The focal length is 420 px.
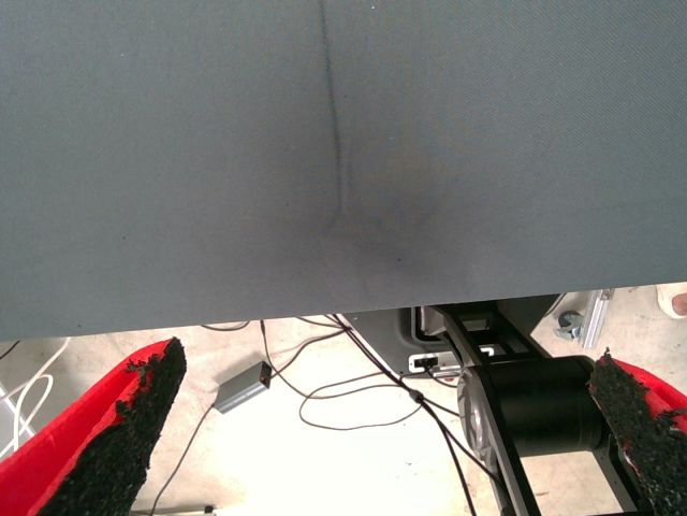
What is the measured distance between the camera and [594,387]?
0.317 feet

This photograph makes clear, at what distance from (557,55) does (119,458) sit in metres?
0.234

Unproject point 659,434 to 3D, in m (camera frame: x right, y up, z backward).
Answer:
(0.055, -0.031, -0.074)

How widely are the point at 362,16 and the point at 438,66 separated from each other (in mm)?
43

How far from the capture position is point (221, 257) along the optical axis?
0.251 metres

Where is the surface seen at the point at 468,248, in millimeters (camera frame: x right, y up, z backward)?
(73, 9, -259)

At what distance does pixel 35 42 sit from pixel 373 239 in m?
0.189

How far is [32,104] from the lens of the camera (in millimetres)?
202

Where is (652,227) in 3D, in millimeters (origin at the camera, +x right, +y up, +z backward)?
(188, 23, -259)

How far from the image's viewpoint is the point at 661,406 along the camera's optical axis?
75mm

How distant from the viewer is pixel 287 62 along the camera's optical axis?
0.657 feet

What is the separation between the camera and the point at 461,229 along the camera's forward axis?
0.827ft

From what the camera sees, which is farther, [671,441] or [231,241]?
[231,241]

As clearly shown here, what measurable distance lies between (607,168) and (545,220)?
4.3 centimetres

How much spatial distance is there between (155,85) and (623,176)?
25.7 cm

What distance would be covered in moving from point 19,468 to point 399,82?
7.87 inches

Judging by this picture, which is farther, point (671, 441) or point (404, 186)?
point (404, 186)

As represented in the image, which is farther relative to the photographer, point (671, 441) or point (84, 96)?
point (84, 96)

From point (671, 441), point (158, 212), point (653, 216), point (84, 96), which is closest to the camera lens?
point (671, 441)

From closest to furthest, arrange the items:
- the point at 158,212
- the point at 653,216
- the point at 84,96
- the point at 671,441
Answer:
the point at 671,441
the point at 84,96
the point at 158,212
the point at 653,216

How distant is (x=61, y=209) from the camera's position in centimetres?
22.9

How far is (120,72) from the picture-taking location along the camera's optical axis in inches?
7.76

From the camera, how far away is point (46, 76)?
0.196 m
